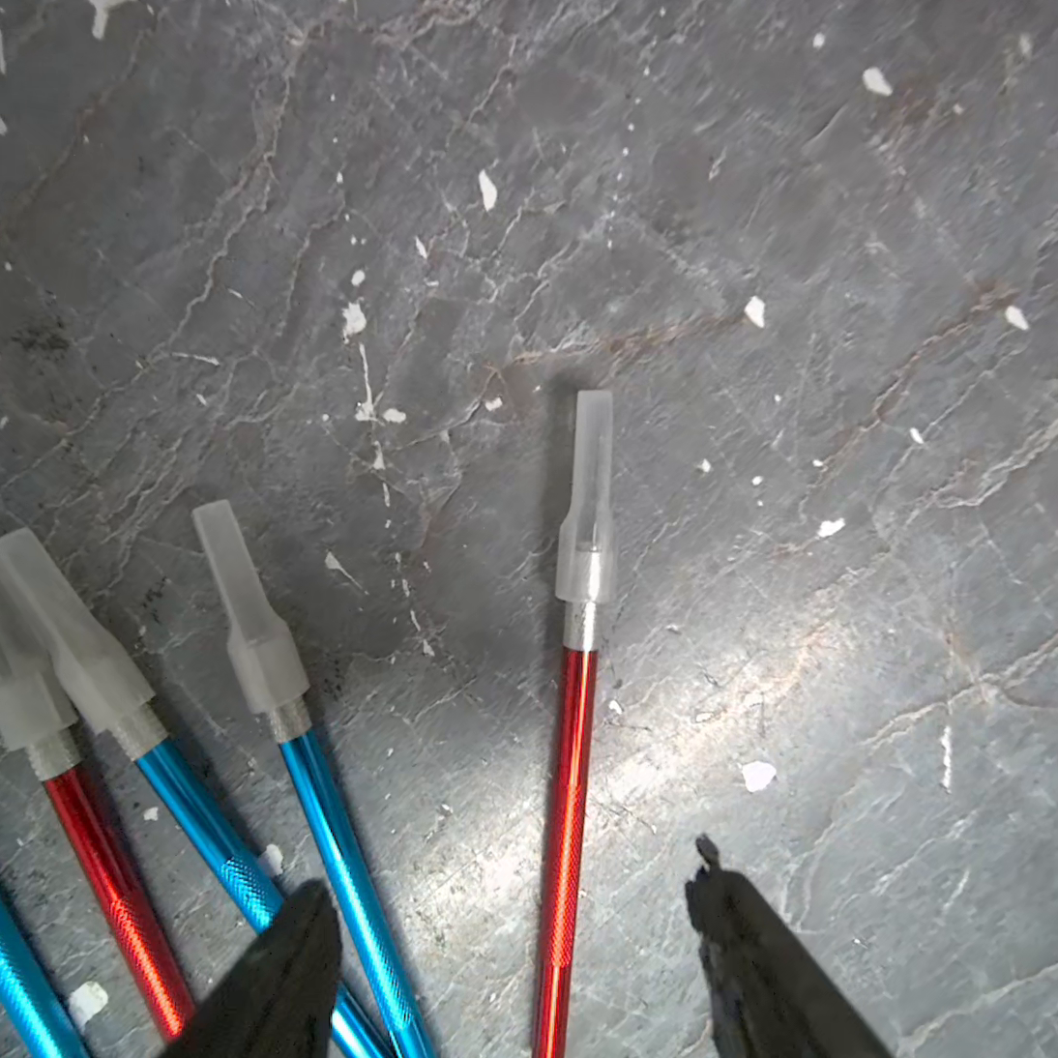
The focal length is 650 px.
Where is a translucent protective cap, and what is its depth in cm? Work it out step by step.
Position in the image: (261, 646)
Opposite edges: (203, 506), (283, 704)
Span in pixels = √((283 − 203)² + (704 − 506)²) = 214 px
Actual span ≈ 4.2 cm
Distance = focal length × actual span / span in pixels = 650 × 4.2 / 214 = 12.8 cm
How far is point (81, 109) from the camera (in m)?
0.127
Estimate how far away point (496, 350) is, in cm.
13.6
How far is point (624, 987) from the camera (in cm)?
15.2
